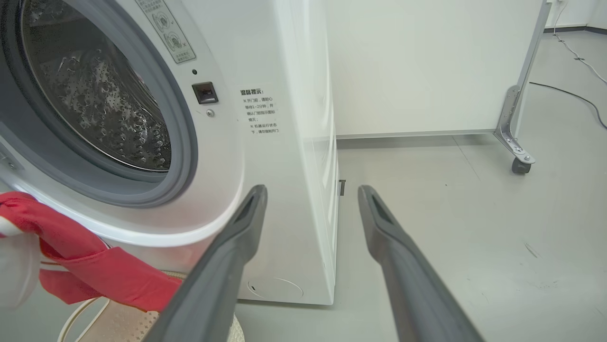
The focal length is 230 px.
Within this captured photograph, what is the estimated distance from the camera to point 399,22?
665 millimetres

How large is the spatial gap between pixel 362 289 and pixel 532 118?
110.3 cm

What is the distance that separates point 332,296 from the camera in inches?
18.57

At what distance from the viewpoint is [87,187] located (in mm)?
383

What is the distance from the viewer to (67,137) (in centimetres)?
39.8

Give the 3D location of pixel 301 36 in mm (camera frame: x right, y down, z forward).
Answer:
(2, -162, 250)

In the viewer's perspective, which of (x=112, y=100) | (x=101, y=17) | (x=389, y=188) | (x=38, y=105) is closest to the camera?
(x=101, y=17)

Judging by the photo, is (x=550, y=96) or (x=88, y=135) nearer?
(x=88, y=135)

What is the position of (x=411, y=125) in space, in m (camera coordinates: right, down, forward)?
(0.409, -0.225, 0.849)

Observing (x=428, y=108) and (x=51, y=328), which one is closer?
(x=51, y=328)

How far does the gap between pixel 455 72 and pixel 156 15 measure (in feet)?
2.730

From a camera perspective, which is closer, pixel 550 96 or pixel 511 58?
pixel 511 58

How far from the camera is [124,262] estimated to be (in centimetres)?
24.5

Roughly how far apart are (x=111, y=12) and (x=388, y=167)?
81.9 centimetres

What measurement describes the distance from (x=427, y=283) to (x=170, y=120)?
0.290 m

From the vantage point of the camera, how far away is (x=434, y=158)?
846 mm

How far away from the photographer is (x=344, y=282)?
544mm

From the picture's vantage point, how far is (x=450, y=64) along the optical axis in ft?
2.328

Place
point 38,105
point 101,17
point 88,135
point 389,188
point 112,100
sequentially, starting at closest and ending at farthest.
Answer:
point 101,17, point 38,105, point 88,135, point 112,100, point 389,188

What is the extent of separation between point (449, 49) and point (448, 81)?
0.318 ft

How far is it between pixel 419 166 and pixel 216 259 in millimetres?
885

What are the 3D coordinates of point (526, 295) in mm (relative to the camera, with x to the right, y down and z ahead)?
(461, 222, 447)

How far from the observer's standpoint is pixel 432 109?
80.3 centimetres
